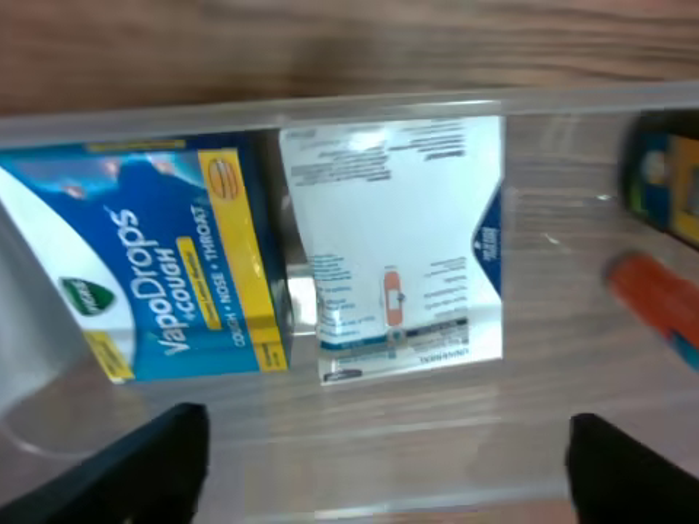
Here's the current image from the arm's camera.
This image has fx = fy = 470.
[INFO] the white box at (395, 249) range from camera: 7 in
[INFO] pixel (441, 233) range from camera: 7 in
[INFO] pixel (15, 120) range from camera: 8 in
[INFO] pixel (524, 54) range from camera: 8 in
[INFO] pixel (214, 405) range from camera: 10 in
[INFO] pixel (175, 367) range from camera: 8 in
